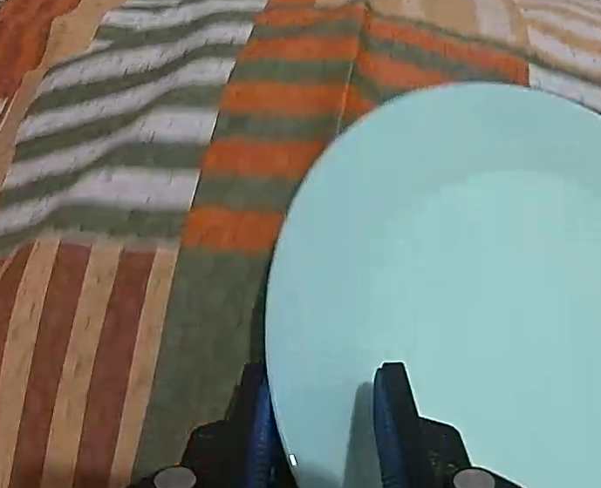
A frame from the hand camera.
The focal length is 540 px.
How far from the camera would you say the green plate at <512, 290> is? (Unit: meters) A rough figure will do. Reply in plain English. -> Approximately 0.15 m.
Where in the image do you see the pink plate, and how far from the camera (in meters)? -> I'd need a view that shows the pink plate, and this one doesn't.
